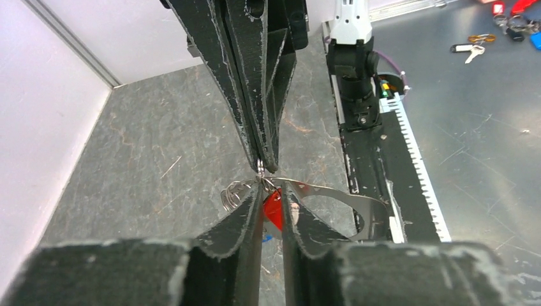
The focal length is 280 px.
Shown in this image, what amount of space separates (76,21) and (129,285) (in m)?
1.003

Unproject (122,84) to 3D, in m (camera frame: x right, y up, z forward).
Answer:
(-0.507, 0.232, 0.913)

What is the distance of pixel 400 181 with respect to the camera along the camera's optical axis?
0.472 m

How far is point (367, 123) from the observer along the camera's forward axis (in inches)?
21.46

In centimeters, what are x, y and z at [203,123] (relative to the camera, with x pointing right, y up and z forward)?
(-17.9, 7.7, 69.3)

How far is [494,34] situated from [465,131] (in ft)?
0.902

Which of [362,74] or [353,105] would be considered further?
[353,105]

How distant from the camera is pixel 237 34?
0.391 ft

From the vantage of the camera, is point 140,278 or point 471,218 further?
point 471,218

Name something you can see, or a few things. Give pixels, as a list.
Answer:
- blue key [266, 237]

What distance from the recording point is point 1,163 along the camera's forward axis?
23.98 inches

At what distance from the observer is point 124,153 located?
2.343ft

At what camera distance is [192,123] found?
2.313 feet

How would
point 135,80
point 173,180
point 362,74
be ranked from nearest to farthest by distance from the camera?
point 362,74 → point 173,180 → point 135,80

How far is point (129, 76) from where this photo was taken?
934mm

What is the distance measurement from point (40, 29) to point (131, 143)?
40.0 cm

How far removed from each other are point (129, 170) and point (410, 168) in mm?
627

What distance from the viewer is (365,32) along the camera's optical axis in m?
0.457
